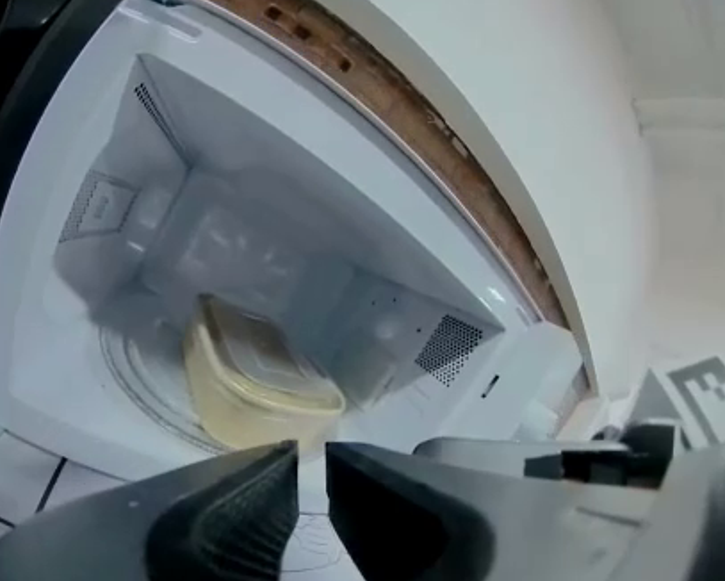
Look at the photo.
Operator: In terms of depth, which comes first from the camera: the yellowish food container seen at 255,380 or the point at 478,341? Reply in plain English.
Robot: Between the yellowish food container seen at 255,380 and the point at 478,341, the lens is nearest to the yellowish food container seen at 255,380.
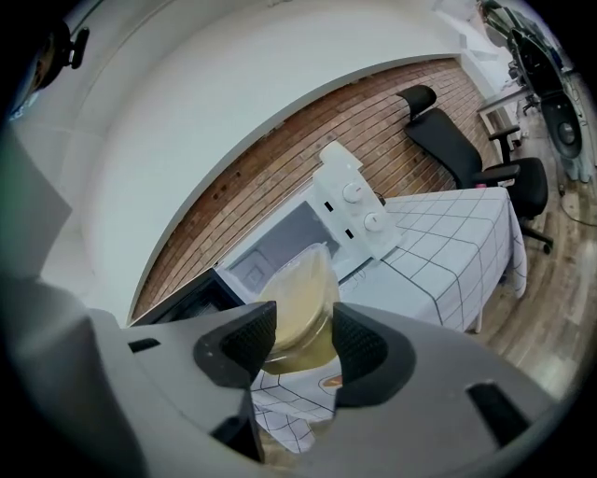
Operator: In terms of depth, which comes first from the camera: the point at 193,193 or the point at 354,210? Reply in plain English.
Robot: Between the point at 193,193 and the point at 354,210, the lens is nearest to the point at 354,210.
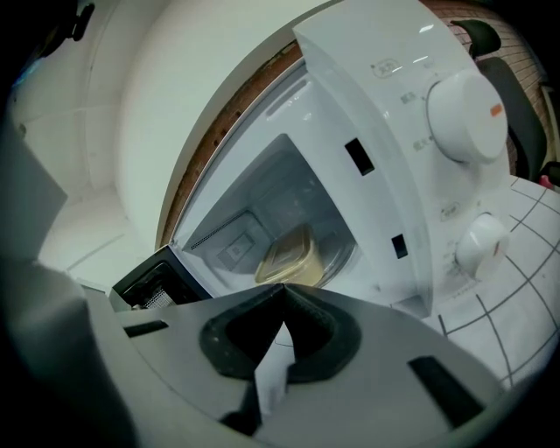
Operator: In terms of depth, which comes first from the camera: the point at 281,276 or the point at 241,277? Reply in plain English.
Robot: Between the point at 281,276 and the point at 241,277, the lens is nearest to the point at 281,276.
